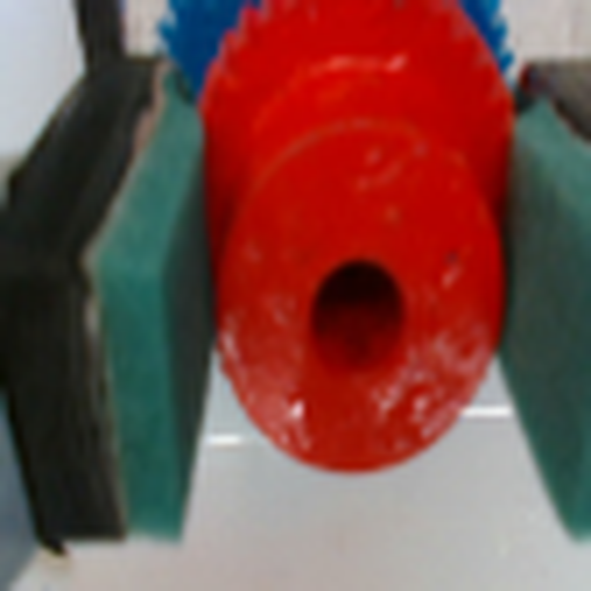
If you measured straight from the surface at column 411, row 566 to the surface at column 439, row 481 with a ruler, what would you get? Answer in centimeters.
6.1 cm

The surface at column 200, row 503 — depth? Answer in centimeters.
31.4 cm

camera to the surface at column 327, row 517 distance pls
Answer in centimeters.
31.2 cm

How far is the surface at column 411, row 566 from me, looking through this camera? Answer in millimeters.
313 mm

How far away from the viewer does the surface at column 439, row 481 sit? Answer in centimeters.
31.1 cm

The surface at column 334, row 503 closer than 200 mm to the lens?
No

